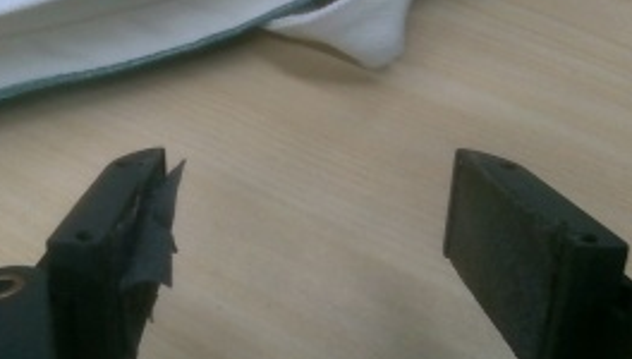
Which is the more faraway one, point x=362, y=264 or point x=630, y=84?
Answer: Point x=630, y=84 is deeper.
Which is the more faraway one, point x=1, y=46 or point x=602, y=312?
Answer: Point x=1, y=46 is deeper.
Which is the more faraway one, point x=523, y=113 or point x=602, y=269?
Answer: Point x=523, y=113 is deeper.
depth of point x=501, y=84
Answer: Point x=501, y=84 sits about 17.5 centimeters away.
